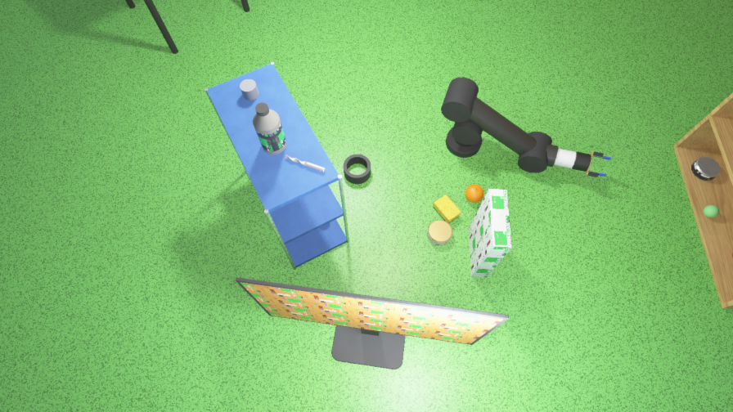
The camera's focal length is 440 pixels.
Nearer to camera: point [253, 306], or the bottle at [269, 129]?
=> bottle at [269, 129]
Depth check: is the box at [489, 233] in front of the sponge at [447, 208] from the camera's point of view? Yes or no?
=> Yes.
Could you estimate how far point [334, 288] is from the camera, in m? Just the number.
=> 1.43
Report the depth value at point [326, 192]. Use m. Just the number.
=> 1.33
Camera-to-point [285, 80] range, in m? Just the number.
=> 1.82
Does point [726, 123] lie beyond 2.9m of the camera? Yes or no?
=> No.
